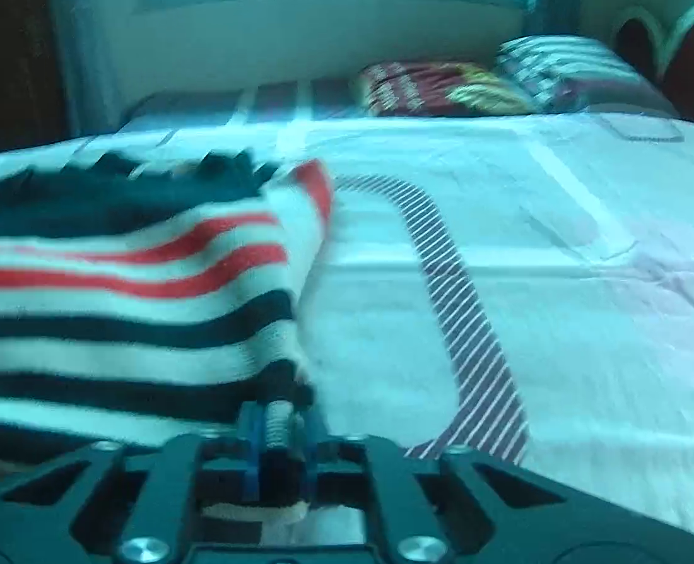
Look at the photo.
Work out how far the pale patterned bedsheet at (580, 268) is from the camera's viewpoint. In metres, please. Answer in a sentence. Answer: Measured from the camera, the pale patterned bedsheet at (580, 268) is 0.261 m away.
